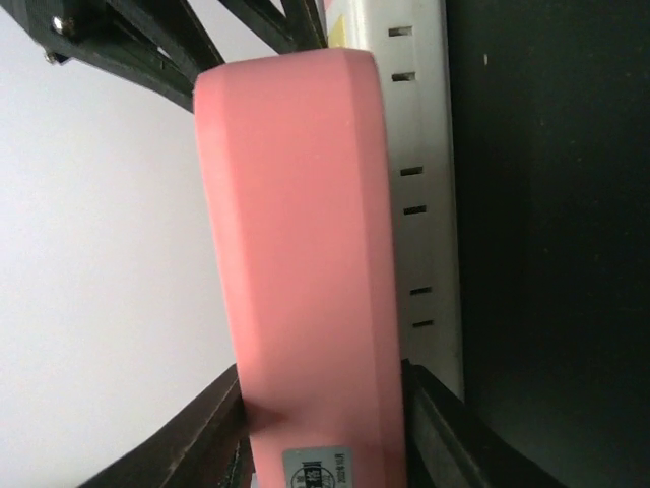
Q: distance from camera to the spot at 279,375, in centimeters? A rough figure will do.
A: About 7 centimeters
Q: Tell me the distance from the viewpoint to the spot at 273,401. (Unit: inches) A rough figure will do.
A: About 3 inches
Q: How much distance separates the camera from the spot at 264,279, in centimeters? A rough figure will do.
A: About 7 centimeters
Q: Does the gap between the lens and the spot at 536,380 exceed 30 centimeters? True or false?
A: False
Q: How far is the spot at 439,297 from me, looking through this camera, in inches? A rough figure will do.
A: About 6 inches
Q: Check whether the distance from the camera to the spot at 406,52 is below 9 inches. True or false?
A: True
